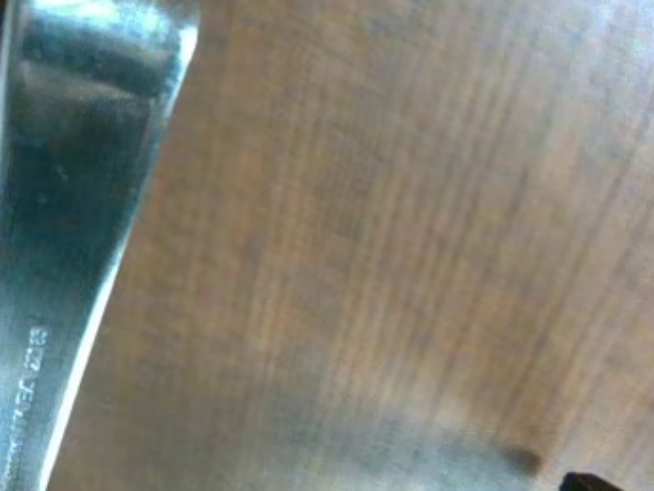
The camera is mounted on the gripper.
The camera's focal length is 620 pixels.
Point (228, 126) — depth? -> Approximately 72 mm
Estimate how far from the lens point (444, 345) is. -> Approximately 89 mm
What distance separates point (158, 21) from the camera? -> Approximately 64 mm
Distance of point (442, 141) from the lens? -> Approximately 77 mm
